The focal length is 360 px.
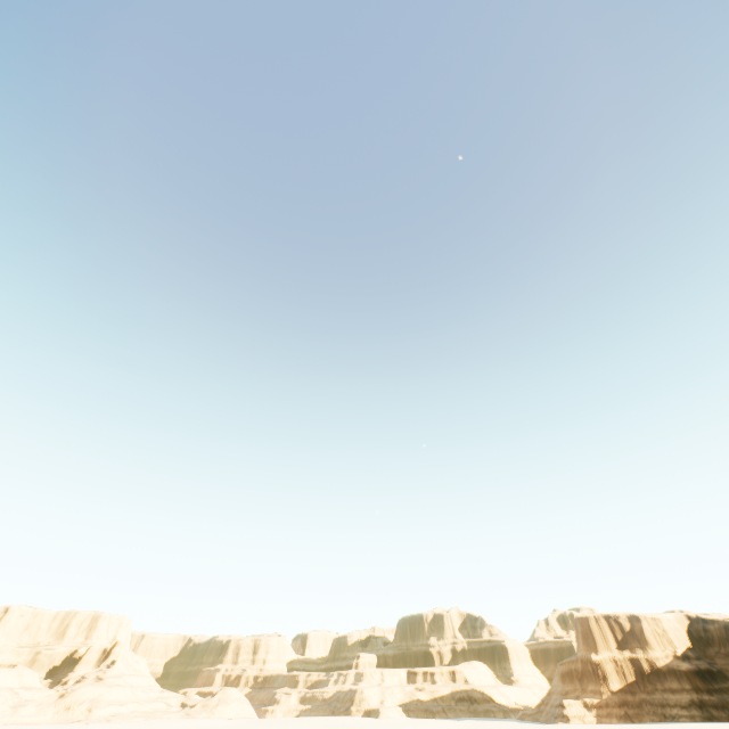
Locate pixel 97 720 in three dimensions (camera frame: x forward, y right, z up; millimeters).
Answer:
(64000, -46900, -62500)

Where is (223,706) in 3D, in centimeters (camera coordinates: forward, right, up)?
(7581, -2926, -7119)

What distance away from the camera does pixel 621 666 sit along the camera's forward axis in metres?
62.3

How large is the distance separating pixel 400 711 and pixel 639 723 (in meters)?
39.9

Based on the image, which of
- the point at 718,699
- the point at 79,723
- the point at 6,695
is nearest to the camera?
the point at 718,699

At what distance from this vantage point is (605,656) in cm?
6397

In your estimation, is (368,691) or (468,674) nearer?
(368,691)

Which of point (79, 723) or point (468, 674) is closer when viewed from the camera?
point (79, 723)

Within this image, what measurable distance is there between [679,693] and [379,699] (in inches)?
2023

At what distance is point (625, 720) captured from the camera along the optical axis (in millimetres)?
56594

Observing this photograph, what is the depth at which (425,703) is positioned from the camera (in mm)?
73625

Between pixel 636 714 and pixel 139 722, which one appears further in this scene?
pixel 139 722

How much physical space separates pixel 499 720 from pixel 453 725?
954 cm

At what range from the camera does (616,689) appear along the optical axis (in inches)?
2371

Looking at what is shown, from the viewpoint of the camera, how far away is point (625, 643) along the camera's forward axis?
64625 mm

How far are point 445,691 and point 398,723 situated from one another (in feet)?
63.5

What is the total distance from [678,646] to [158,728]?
8763 centimetres

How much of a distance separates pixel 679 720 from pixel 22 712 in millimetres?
110245

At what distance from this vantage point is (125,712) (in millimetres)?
70938

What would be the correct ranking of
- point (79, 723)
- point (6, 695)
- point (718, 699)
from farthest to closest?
point (6, 695), point (79, 723), point (718, 699)

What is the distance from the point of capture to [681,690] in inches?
2248

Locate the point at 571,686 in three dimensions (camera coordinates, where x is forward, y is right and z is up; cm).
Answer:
(6353, 3603, -5609)

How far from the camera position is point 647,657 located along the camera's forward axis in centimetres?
6184
